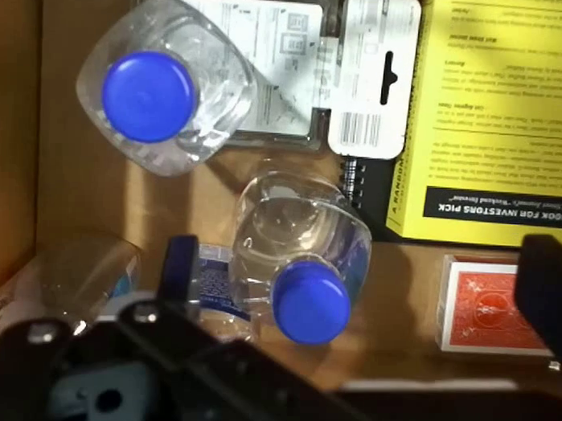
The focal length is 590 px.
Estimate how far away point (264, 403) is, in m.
0.084
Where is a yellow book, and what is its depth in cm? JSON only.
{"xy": [550, 2], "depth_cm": 33.5}
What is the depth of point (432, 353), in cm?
41.2
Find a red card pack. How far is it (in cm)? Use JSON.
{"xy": [486, 328], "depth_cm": 40.0}
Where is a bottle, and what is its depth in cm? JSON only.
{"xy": [168, 81], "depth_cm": 18.6}
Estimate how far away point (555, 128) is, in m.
0.350
